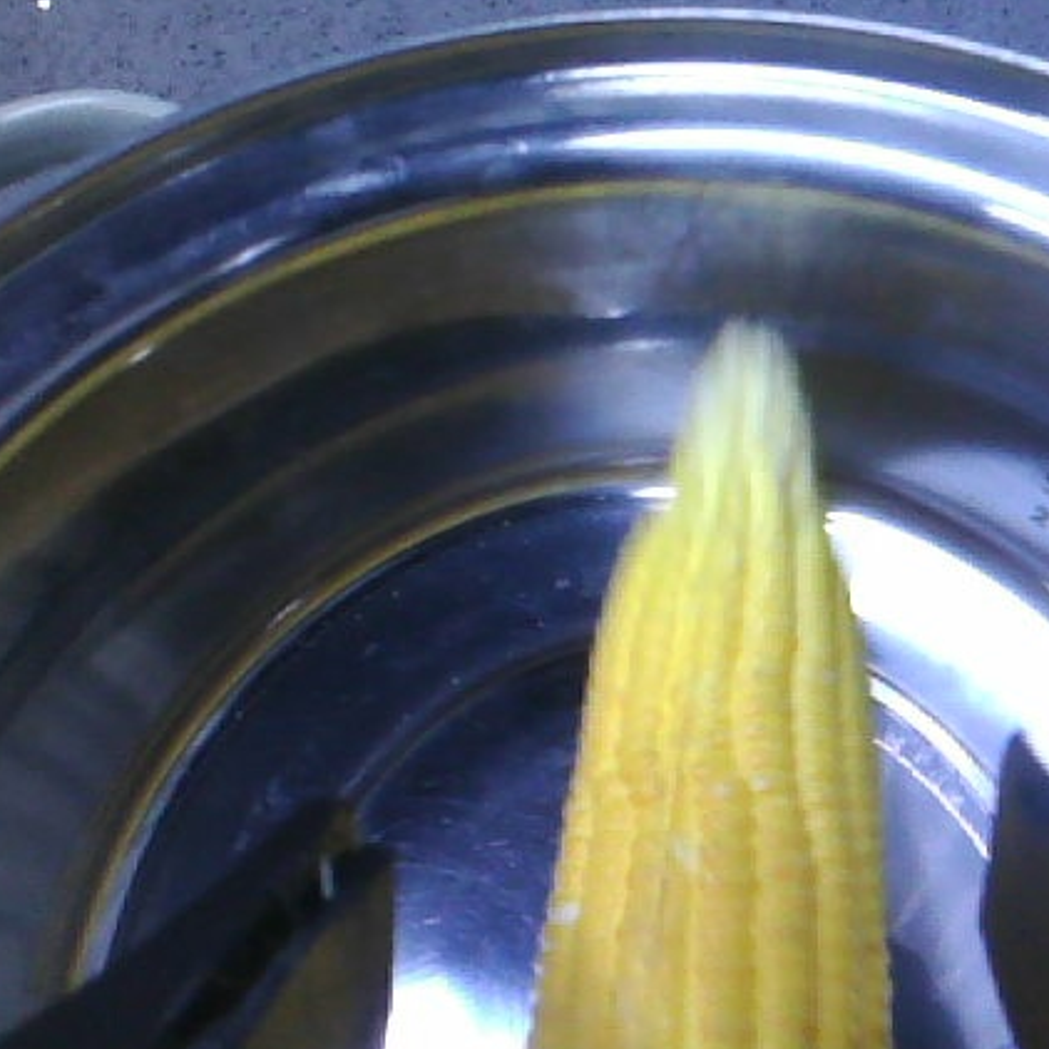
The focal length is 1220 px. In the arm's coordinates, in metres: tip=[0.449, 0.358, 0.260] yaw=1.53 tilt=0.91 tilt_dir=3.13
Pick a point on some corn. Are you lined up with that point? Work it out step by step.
Corn: pixel (709, 1030)
Spot straight below the gripper: (695, 926)
Offset right in the image ~ 0.000 m
Offset up in the image ~ -0.011 m
Image right, in the arm's axes = (cos(yaw), sin(yaw)) = (cos(1.53), sin(1.53)) = (0.041, 0.999)
Image up, in the arm's axes = (-sin(yaw), cos(yaw)) = (-0.999, 0.041)
Move = offset right * image right + offset up * image up = 0.000 * (0.041, 0.999) + (-0.011) * (-0.999, 0.041) = (0.011, 0.000) m
Target = tip + move = (0.449, 0.358) + (0.011, 0.000) = (0.460, 0.358) m
Length of the move = sqrt(0.011**2 + 0.000**2) = 0.011 m
Lined up (within 0.02 m)? 0.011 < 0.02, so yes
